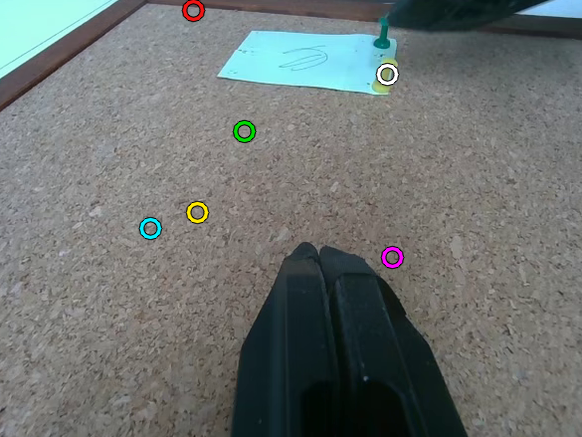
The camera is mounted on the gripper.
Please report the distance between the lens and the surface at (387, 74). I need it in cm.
approximately 16.6 centimetres

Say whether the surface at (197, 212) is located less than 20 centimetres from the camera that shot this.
yes

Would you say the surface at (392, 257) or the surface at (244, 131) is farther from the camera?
the surface at (244, 131)

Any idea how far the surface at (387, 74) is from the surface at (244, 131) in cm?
approximately 6.6 centimetres

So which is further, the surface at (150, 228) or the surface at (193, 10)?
the surface at (193, 10)

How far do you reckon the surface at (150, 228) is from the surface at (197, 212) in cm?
approximately 1.5 centimetres

